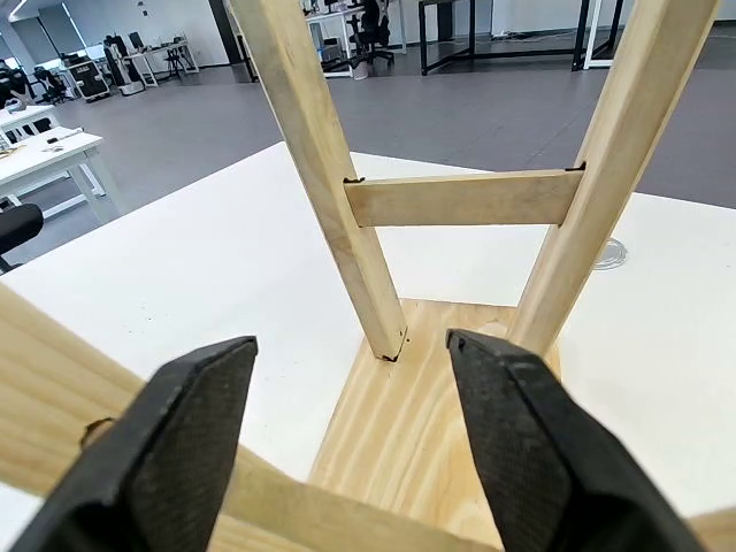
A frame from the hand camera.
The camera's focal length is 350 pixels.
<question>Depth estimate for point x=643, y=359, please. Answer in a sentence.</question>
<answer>Relative to the camera, point x=643, y=359 sits at a depth of 22.7 centimeters.</answer>
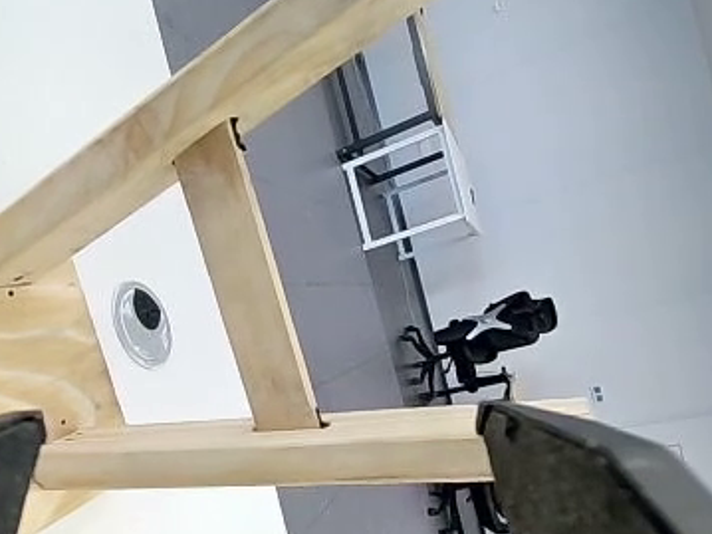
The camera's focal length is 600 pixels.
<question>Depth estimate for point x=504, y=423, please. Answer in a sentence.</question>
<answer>Relative to the camera, point x=504, y=423 sits at a depth of 9.3 centimeters.</answer>
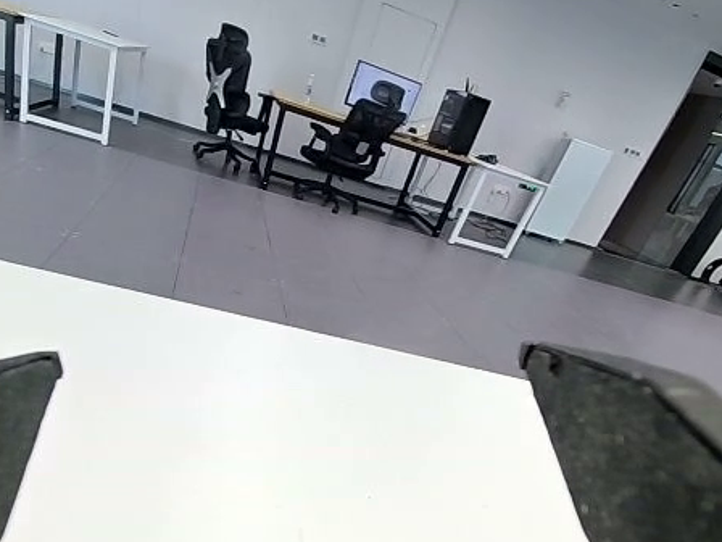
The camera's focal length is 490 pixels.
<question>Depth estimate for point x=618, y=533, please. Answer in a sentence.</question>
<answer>Relative to the camera, point x=618, y=533 sits at a depth of 7.1 centimeters.</answer>
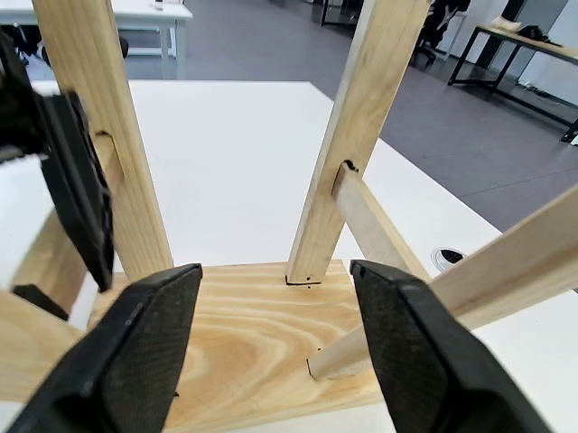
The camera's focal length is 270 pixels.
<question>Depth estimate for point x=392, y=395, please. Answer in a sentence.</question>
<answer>Relative to the camera, point x=392, y=395 sits at a depth of 7.1 centimeters.</answer>
